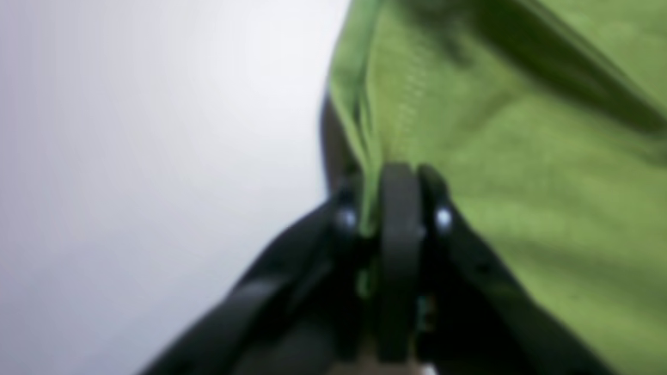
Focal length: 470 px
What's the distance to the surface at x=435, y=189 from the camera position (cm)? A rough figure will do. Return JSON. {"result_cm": 10}
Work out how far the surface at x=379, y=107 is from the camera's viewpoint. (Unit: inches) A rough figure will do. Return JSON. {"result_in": 5}
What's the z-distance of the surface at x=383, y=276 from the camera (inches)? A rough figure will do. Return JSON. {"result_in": 4}
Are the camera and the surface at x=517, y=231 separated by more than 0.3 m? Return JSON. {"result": false}
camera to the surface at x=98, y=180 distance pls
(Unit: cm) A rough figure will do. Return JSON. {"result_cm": 13}
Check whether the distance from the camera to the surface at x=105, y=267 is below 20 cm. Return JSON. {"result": true}
